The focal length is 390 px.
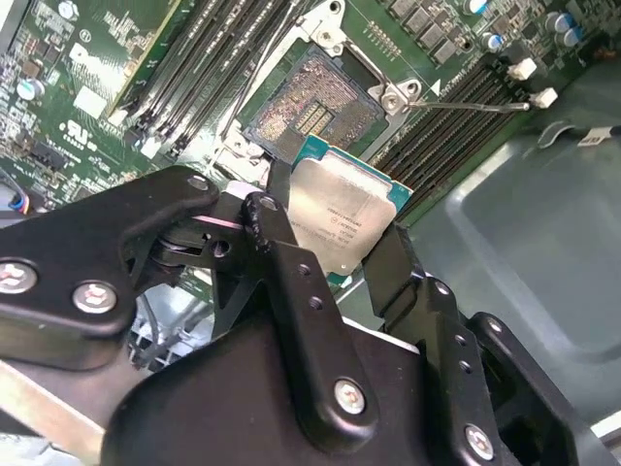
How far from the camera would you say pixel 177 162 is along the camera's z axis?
21.9 centimetres

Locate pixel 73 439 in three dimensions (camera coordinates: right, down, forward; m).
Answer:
(-0.034, 0.030, 0.055)

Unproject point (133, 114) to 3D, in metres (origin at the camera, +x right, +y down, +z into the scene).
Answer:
(-0.089, -0.060, 0.194)

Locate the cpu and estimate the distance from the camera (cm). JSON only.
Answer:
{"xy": [344, 217], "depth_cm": 14.5}

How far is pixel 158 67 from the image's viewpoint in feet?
0.62

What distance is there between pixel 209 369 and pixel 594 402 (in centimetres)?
11.7

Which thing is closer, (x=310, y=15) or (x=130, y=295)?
(x=130, y=295)

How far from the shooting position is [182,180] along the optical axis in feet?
0.33

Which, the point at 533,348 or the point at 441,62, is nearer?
the point at 533,348

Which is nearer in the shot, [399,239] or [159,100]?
[399,239]

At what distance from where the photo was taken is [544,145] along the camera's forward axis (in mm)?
198

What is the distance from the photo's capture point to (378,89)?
20.2 centimetres

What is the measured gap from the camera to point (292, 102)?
20.2 centimetres

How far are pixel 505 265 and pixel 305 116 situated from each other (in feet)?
0.41

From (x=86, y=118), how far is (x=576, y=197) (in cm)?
24.6

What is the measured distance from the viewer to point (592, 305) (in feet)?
0.45

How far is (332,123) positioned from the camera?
0.686ft
